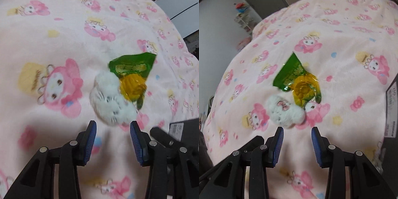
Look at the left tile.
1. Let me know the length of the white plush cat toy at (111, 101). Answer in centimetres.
9.5
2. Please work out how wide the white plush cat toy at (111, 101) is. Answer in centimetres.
5.1
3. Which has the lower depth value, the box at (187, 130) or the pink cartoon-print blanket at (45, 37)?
pink cartoon-print blanket
